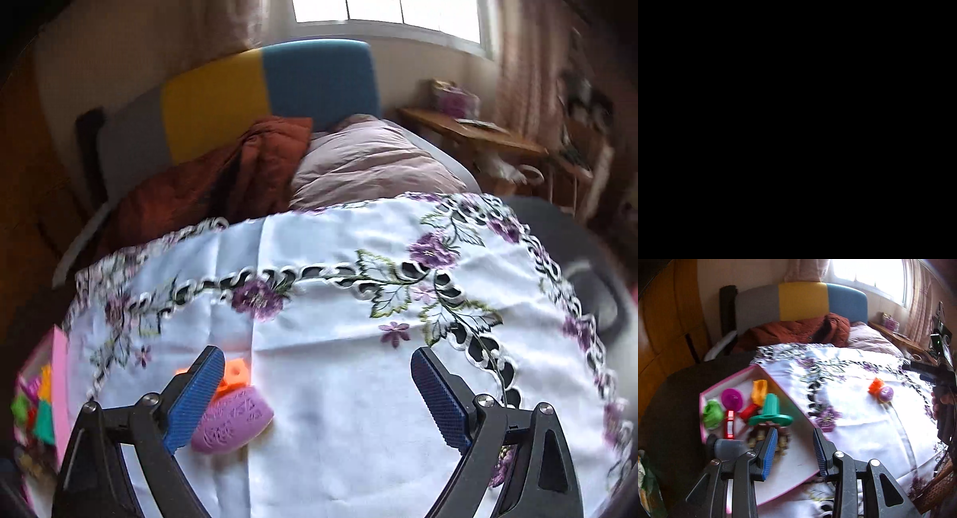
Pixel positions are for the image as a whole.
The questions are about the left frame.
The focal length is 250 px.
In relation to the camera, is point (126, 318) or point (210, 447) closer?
point (210, 447)

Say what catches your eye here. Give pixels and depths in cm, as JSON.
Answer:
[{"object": "flowered cloth", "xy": [339, 382], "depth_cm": 18.7}, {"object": "wooden side table", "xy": [478, 135], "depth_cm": 56.7}, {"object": "pillow", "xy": [370, 167], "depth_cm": 44.2}]

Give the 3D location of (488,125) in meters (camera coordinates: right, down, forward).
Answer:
(0.668, -0.601, 0.639)

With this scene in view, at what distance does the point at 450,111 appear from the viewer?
794 millimetres

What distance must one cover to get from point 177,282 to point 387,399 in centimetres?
27.6

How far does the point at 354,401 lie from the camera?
175 millimetres

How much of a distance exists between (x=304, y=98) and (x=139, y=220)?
2.019ft

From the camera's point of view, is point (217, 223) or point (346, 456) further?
point (217, 223)

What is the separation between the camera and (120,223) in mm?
536

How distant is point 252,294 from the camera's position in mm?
258

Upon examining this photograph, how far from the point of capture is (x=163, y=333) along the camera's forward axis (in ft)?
0.76

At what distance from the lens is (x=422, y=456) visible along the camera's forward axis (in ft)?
0.44

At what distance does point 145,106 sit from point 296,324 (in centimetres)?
95.1

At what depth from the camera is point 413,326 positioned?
0.21 metres

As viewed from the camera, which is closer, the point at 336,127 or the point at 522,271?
the point at 522,271

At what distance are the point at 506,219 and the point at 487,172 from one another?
58.0 centimetres

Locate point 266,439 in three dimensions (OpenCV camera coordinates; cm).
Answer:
(-4.0, 12.4, 15.8)

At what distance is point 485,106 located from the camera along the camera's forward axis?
0.82 metres
